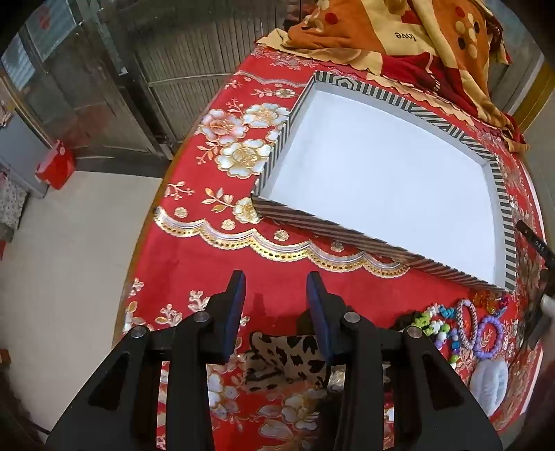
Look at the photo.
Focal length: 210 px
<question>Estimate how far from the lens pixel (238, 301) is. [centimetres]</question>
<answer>9.9 cm</answer>
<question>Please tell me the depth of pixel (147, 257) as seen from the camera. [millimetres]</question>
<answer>175 mm</answer>
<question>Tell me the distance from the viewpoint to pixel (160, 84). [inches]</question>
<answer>28.2 in</answer>
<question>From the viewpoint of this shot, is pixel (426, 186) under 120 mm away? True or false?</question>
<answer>False</answer>
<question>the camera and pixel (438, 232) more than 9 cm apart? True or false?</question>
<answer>True</answer>
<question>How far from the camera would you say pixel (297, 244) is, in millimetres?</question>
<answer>189 mm</answer>
